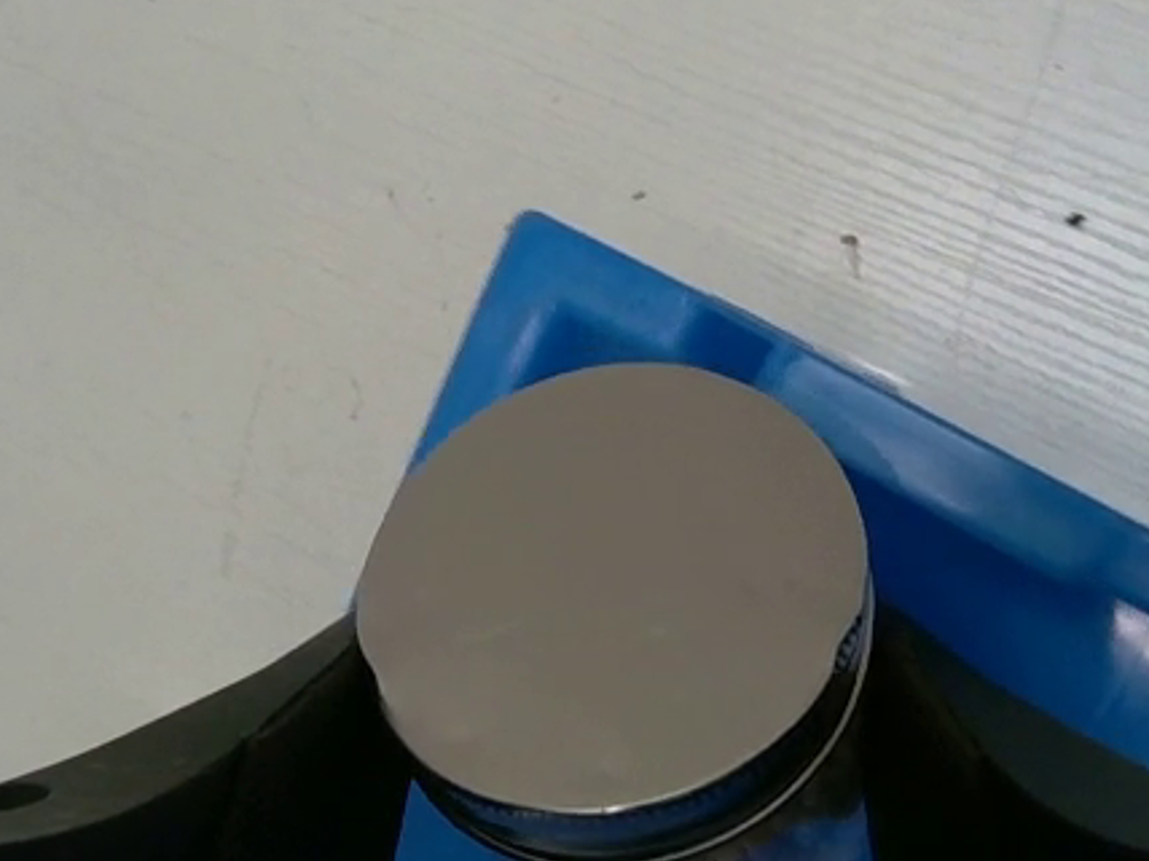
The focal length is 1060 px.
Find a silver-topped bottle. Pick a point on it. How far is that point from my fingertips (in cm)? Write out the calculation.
Where the fingertips would meet: at (640, 613), depth ≈ 14.9 cm
Silver-topped bottle: at (613, 575), depth ≈ 11.4 cm
Forward = object depth - fingertip depth = 11.4 - 14.9 = -3.5 cm
Right of the fingertips ≈ -0.1 cm
Down from the fingertips ≈ -0.8 cm
Straight-line distance = √(forward² + right² + down²) = √((-3.5)² + (-0.1)² + (-0.8)²) = 3.6 cm
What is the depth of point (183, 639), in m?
0.309
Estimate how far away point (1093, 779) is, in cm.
8.3
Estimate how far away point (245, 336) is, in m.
0.297
